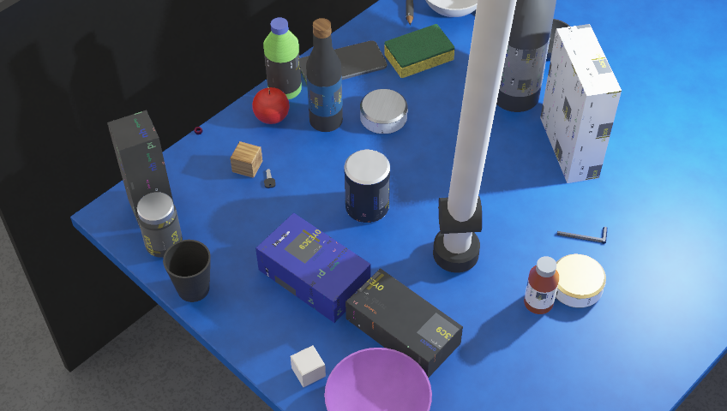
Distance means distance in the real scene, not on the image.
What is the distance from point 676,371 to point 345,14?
4.382ft

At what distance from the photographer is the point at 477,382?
5.536 ft

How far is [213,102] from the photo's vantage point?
2509mm

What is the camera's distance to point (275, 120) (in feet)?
6.501

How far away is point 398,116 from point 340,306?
406mm

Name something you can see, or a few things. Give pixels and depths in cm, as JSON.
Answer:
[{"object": "box", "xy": [139, 157], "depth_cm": 174.1}, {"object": "cup", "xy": [187, 265], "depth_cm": 178.4}]

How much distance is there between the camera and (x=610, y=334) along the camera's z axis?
1.738 m

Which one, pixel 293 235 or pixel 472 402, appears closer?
pixel 472 402

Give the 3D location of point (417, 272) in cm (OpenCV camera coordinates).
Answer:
(8.8, 10.9, 181.1)

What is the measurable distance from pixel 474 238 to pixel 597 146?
0.860ft

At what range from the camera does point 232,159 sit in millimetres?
1912

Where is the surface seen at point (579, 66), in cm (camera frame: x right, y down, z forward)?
(34.6, -22.3, 179.1)

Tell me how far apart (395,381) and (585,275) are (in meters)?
0.349

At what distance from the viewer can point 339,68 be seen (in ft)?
6.230

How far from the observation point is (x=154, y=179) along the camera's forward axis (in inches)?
70.64

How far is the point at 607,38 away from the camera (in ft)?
7.029

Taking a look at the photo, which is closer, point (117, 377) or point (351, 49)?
point (351, 49)

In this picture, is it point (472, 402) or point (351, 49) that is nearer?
point (472, 402)
